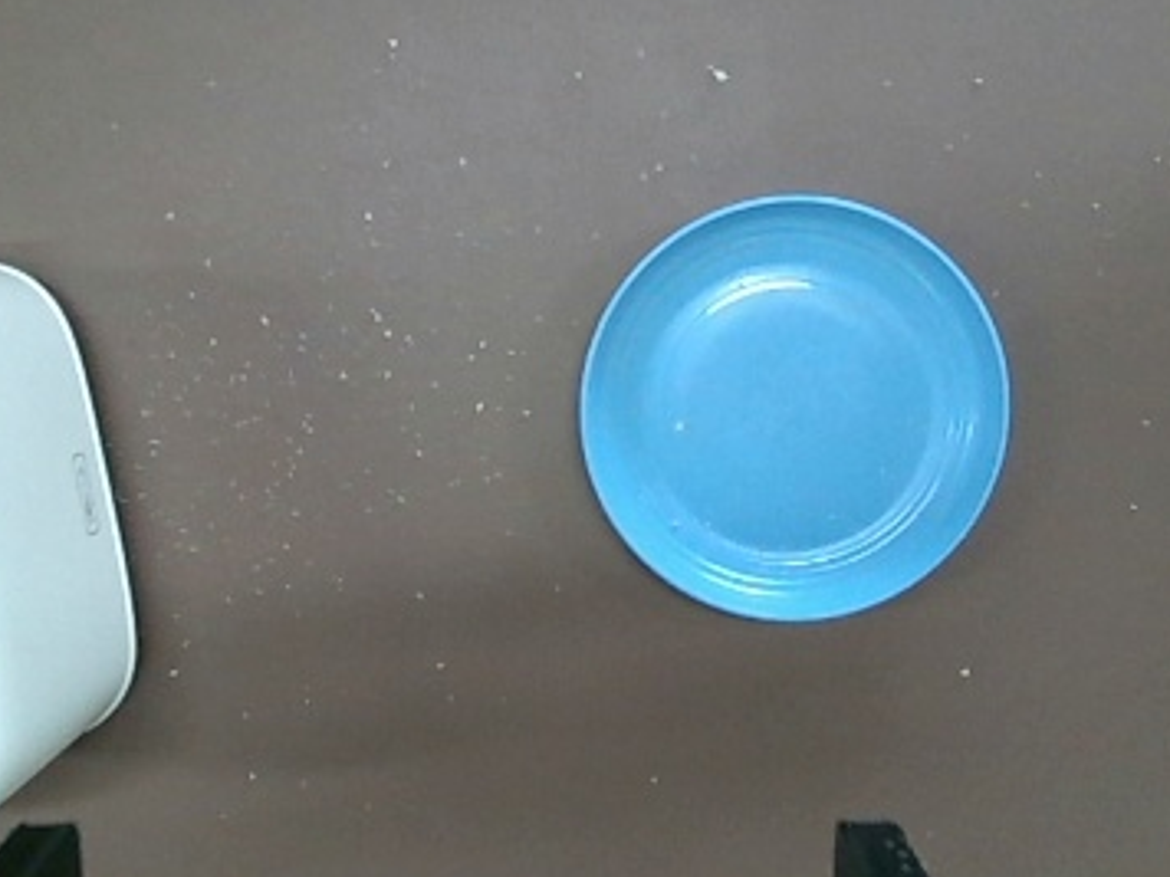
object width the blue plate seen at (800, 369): 20 centimeters
